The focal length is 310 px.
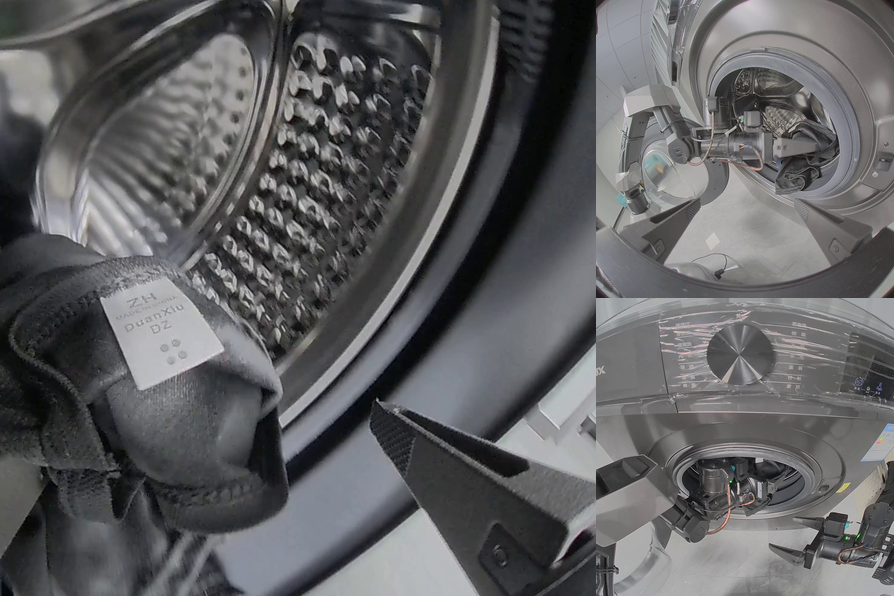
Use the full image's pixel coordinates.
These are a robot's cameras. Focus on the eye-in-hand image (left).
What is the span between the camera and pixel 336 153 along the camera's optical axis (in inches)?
10.02

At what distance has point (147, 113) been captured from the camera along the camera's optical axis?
7.86 inches

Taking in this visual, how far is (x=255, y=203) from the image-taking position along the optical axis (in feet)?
1.07

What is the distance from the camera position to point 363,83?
0.21m

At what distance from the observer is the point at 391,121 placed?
0.703 ft

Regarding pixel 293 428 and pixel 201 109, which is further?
pixel 201 109

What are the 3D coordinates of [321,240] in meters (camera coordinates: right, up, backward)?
(0.023, 0.052, -0.286)

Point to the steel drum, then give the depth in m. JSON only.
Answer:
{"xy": [2, 31], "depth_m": 0.084}

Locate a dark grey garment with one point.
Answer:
[123,368]

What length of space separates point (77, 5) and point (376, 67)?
0.21 metres

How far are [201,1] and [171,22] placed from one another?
0.102 ft

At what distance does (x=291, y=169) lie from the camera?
29.0 cm

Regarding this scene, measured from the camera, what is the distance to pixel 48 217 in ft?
0.57

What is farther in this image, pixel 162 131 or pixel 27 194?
pixel 162 131

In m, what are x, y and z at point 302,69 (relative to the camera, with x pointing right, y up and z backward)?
(0.014, 0.203, -0.240)

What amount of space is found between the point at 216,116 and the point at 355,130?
0.14m

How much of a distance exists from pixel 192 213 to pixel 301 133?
151 millimetres

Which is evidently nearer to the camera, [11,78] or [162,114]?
[11,78]

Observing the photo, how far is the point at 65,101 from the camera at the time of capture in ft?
0.46
